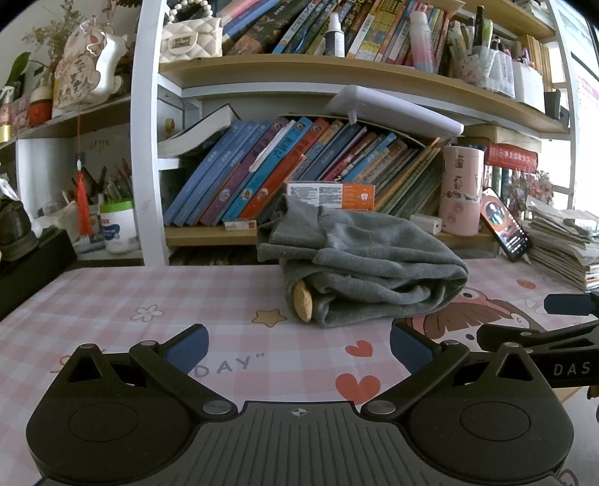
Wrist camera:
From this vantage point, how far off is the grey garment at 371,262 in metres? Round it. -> about 0.25 metres
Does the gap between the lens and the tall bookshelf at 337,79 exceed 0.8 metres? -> no
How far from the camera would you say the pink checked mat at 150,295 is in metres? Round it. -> about 0.32 metres
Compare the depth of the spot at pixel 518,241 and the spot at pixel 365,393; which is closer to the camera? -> the spot at pixel 365,393
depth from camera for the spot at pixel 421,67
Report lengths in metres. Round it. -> about 0.39 metres
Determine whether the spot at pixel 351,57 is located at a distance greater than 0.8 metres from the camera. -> no
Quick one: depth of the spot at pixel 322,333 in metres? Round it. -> about 0.26 metres
